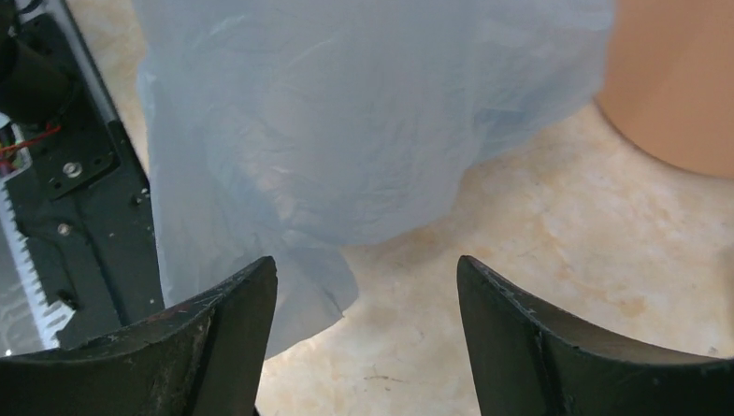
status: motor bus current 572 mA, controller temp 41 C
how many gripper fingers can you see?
two
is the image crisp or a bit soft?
It's a bit soft, with little fine detail showing.
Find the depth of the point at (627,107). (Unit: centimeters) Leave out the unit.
28.6
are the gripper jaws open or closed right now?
They're open, with a wide gap between them.
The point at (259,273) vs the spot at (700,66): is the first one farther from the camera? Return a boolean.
false
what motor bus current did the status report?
572 mA
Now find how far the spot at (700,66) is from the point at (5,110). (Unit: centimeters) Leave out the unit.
51.3
